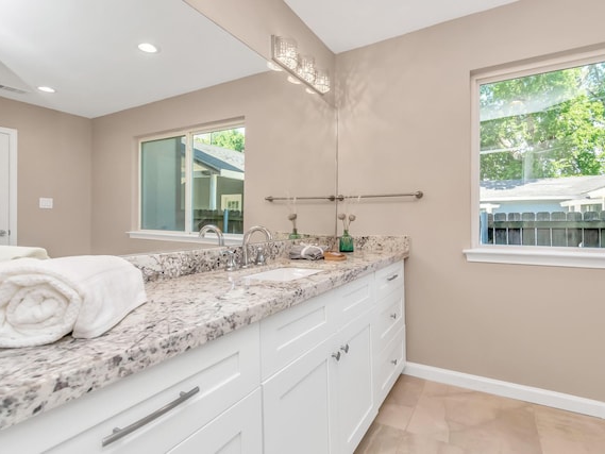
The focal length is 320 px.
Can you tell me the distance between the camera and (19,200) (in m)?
0.93

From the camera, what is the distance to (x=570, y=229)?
182cm

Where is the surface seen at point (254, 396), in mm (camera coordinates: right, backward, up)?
(-121, -829, -431)

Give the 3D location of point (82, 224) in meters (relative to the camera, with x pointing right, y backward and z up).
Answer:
(-0.71, -1.08, 0.01)

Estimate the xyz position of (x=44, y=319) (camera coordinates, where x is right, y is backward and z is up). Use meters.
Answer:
(-0.45, -0.58, -0.16)

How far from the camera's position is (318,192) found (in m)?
2.38

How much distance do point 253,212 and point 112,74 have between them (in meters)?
0.87

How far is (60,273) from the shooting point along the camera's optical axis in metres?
0.57

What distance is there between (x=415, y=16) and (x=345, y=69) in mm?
609

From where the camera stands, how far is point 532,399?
1.85 meters

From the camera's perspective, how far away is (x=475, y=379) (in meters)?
2.00

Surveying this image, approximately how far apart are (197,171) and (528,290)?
197 centimetres

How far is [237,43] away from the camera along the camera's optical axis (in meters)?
1.66

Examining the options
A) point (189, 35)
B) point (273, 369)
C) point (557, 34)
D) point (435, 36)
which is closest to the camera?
point (273, 369)

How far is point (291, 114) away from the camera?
2.15m

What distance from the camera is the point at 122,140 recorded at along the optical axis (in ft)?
3.93

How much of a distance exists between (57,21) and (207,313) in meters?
0.98

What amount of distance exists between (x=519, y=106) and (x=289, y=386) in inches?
83.5

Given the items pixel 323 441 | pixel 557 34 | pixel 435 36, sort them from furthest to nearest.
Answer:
pixel 435 36, pixel 557 34, pixel 323 441

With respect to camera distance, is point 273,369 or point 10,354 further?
point 273,369

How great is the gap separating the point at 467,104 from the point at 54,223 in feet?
7.23

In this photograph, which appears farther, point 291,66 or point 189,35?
point 291,66
